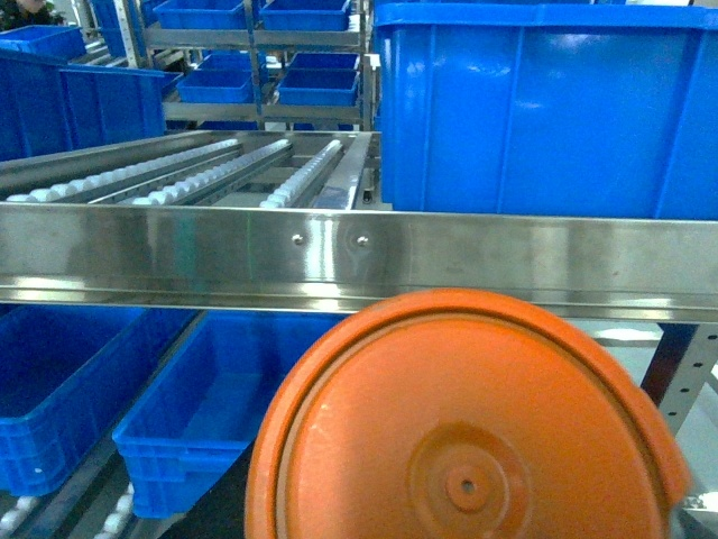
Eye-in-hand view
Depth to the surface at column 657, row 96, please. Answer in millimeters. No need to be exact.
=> 350 millimetres
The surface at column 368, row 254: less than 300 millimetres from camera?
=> No
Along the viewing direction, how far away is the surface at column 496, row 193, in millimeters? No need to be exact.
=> 385 millimetres
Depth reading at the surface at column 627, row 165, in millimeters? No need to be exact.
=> 374 millimetres
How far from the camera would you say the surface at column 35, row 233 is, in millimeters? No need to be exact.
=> 410 millimetres
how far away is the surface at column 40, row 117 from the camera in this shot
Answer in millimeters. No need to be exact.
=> 754 millimetres
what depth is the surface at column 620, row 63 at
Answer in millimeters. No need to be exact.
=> 342 millimetres
